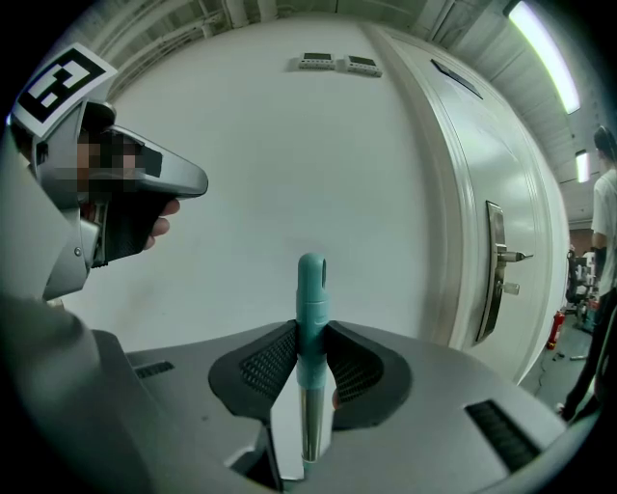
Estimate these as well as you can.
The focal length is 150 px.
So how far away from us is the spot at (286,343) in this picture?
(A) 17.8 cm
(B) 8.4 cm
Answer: (B)
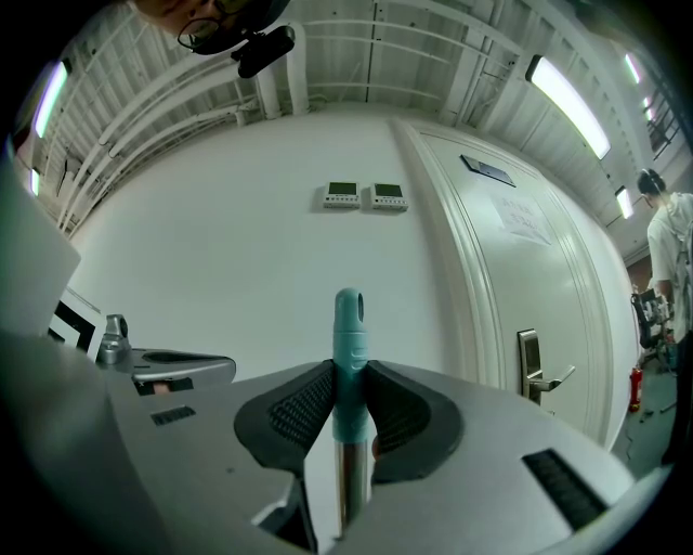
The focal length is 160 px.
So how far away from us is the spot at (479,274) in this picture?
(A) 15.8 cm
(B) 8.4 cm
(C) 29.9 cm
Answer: (C)
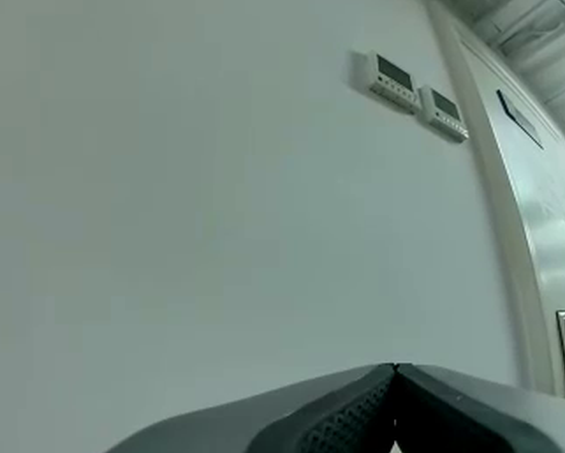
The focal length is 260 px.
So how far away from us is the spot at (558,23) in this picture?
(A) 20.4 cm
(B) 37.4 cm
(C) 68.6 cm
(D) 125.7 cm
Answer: (C)
